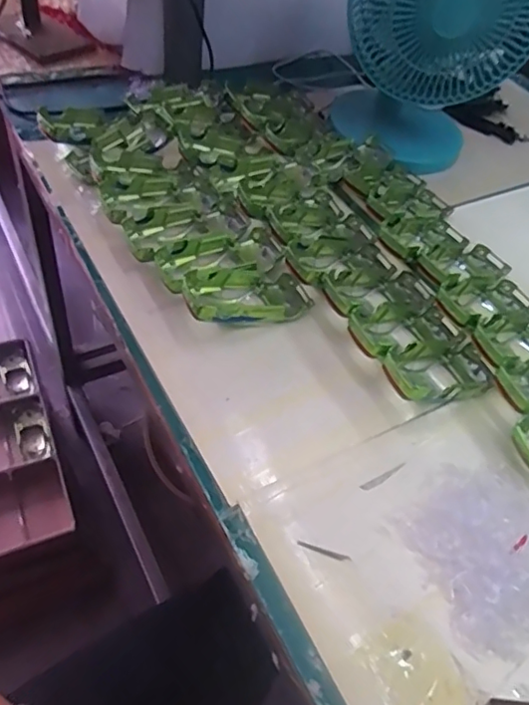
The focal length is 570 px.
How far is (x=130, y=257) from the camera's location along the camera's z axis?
592mm

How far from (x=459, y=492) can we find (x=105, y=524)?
0.809 meters

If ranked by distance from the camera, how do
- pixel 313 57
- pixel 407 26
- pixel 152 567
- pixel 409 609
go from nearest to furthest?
pixel 409 609, pixel 407 26, pixel 313 57, pixel 152 567

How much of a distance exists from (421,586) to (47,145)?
2.056 feet

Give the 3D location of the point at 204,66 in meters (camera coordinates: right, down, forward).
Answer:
(-0.088, -0.422, 0.834)

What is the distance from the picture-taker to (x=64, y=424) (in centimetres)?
130.1

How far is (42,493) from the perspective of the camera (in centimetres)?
101.1

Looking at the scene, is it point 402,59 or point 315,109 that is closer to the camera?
point 402,59

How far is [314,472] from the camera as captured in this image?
1.539 ft

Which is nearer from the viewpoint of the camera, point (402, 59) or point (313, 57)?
point (402, 59)

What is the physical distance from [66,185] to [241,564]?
18.92 inches

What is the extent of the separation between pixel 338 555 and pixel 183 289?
0.878 feet

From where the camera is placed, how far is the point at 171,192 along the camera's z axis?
645 millimetres

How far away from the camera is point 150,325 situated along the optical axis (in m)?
0.542

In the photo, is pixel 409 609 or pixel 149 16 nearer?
pixel 409 609

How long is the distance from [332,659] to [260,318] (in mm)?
292

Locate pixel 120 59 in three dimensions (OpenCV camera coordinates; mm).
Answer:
(-215, -437, 846)

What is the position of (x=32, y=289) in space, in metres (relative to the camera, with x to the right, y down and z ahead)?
(-0.557, -0.152, 1.370)

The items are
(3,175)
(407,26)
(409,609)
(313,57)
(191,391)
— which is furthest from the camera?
(3,175)

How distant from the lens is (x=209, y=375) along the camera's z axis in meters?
0.511

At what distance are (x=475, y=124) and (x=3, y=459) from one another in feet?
3.213

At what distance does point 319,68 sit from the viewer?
2.970 ft

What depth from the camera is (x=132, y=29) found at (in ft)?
2.634
